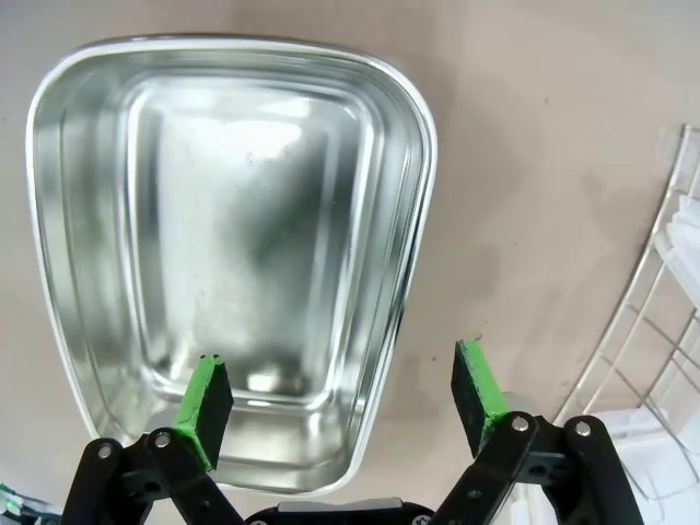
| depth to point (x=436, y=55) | 142 mm. |
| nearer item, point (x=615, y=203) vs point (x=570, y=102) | Point (x=570, y=102). |
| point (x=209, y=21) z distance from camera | 129 mm. |
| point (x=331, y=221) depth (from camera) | 171 mm. |
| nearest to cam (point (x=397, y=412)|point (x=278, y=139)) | Point (x=278, y=139). |
